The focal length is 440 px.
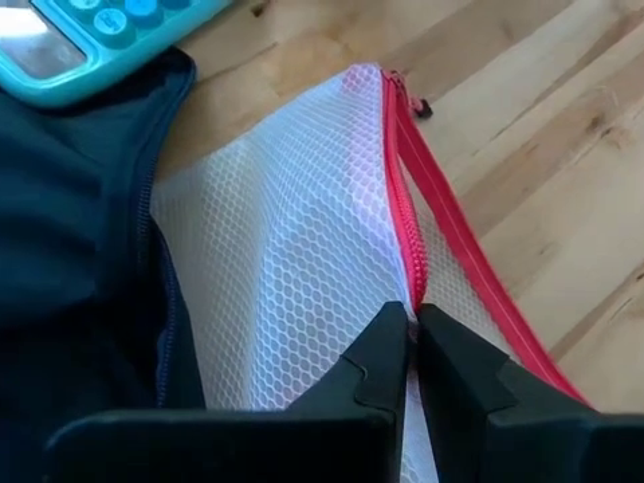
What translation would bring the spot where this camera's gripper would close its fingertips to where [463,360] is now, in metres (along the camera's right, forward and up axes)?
(0.002, -0.037, 0.000)

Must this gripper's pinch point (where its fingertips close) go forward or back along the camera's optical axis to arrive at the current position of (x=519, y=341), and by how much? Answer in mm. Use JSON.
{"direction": "forward", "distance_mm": 136}

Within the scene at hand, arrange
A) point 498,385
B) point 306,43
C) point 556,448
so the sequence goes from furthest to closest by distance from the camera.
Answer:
point 306,43
point 498,385
point 556,448

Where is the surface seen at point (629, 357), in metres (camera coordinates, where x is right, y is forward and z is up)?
(0.198, 0.257, -0.075)

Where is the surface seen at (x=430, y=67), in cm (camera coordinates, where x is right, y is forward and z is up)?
(7.3, 28.7, 11.7)

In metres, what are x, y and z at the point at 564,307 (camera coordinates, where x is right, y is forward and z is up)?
(0.154, 0.260, -0.042)

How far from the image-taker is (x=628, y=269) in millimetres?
270

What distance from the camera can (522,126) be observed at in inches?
11.20

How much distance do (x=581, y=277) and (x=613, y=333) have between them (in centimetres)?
4.1

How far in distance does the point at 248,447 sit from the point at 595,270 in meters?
0.30

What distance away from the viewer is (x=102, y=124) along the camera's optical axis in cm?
23.9

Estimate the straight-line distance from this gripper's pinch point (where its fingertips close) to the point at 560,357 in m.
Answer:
0.20

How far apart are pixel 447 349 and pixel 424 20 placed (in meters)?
0.28

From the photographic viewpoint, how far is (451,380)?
68 mm

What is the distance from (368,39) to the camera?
28.6cm

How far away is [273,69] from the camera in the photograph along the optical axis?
27.5cm

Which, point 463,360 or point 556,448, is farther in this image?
point 463,360

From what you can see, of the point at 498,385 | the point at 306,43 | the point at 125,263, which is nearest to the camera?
the point at 498,385

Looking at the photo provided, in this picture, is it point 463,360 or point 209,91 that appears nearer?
point 463,360

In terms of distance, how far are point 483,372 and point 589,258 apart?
9.95 inches

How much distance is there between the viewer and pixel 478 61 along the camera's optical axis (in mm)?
292

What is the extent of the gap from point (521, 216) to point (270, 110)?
17.2 cm

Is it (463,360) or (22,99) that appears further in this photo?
(22,99)

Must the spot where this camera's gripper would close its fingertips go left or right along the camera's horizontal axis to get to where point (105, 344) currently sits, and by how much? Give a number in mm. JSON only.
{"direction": "left", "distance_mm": 121}

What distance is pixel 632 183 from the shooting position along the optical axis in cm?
28.4

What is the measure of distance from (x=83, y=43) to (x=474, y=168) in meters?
0.24

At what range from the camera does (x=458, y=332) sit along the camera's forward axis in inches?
3.30
